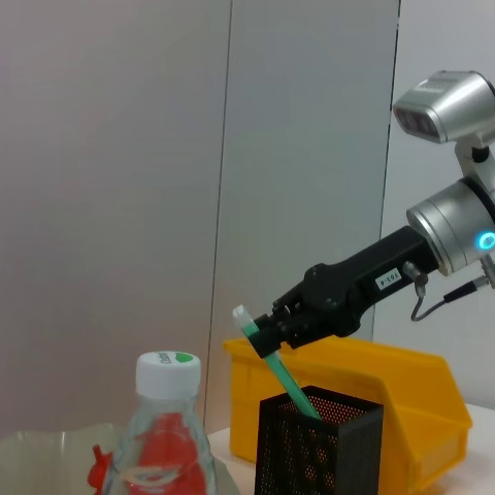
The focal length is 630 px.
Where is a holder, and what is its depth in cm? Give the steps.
Pixel: (317, 444)
Edge pixels: (258, 440), (381, 440)
Apparent size = 381 - 258 = 123 px
Real size ≈ 9.6 cm
Depth = focal length * real size / apparent size = 630 * 9.6 / 123 = 49.2 cm
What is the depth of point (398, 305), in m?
1.017
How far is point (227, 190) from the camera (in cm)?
70.6
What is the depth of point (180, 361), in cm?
31.2
